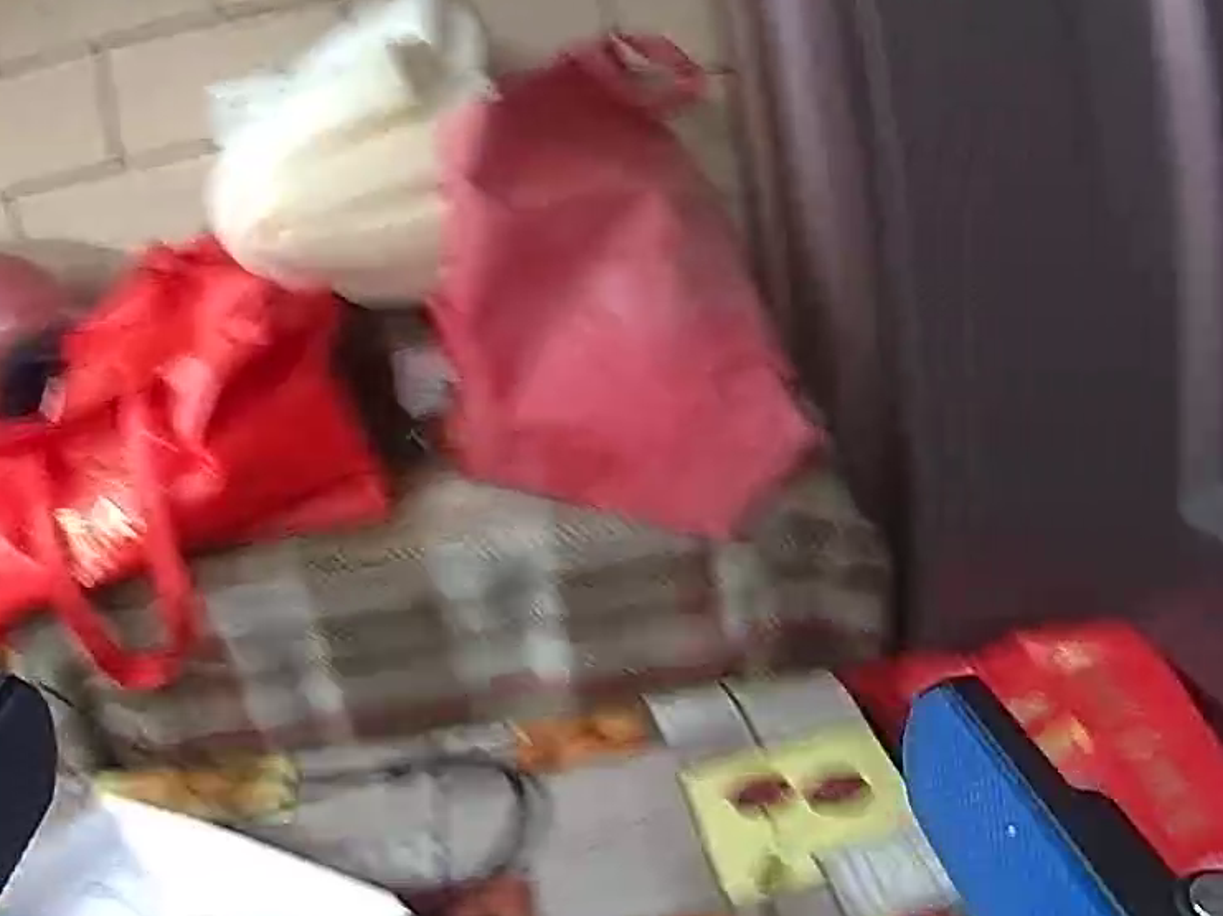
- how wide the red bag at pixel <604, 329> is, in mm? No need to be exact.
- 234 mm
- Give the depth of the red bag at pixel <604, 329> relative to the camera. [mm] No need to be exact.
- 731 mm
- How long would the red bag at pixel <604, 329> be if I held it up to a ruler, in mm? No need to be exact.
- 349 mm
